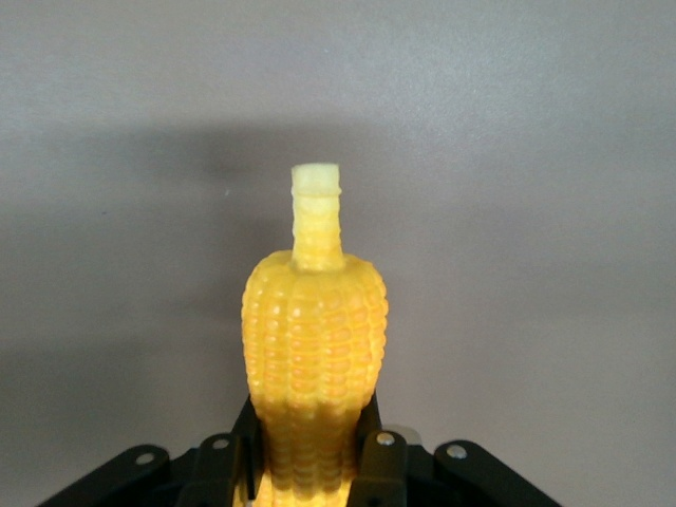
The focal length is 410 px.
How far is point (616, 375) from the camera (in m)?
0.29
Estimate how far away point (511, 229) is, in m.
0.26
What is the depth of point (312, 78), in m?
0.23
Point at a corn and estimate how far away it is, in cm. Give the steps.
Pixel: (313, 301)
Edge pixels: (243, 335), (383, 335)
Apparent size = 383 - 243 = 140 px
Physical size ≈ 4.4 cm
Distance = focal length · physical size / apparent size = 410 · 4.4 / 140 = 12.9 cm
